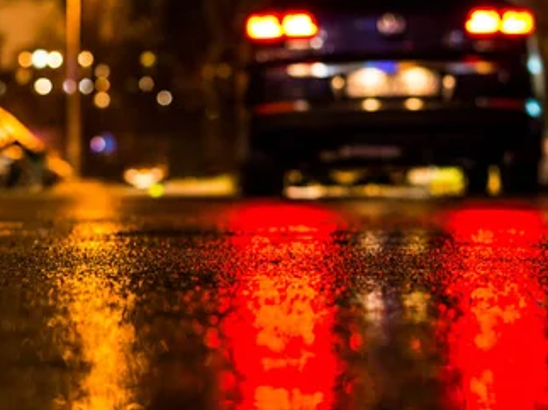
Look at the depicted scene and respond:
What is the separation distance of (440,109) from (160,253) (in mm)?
4488

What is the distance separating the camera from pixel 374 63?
11064mm

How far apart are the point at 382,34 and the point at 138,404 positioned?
304 inches

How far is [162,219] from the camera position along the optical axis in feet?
32.5

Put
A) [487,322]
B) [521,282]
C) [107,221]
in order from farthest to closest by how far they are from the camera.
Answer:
1. [107,221]
2. [521,282]
3. [487,322]

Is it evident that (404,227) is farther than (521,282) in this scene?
Yes

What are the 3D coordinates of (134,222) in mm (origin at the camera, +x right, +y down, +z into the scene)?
(-877, 112, 9551)

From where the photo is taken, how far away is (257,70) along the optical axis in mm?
11260

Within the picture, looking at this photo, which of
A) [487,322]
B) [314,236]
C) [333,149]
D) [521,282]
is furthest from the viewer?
[333,149]

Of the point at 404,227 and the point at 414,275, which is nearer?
the point at 414,275

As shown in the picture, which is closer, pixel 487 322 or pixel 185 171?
pixel 487 322

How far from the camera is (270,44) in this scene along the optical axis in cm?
1108

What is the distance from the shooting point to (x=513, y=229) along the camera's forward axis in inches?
330

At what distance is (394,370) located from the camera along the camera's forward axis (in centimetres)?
397

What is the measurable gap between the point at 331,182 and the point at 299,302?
10.4 m

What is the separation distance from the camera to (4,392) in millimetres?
3619

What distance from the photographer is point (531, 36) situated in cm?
1145

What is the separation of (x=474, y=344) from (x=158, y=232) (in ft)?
14.1

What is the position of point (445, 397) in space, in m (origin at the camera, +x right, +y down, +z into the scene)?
(0.41, 0.46, 3.66)

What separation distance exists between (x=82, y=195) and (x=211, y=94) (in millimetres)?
31888

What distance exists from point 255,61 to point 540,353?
7.22 meters

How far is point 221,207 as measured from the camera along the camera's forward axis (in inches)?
443

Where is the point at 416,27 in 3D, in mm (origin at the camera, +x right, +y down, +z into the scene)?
(1033, -1285, 11003)
